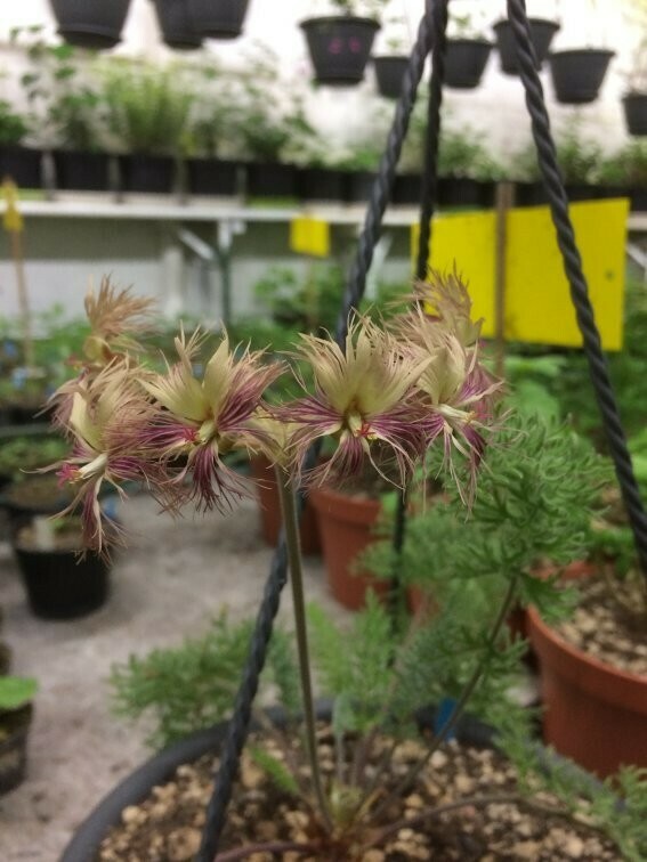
Operator: At what distance from the camera does the terracotta pot at [346, 543] appear? (in cm) Format: JSON
Robot: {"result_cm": 113}
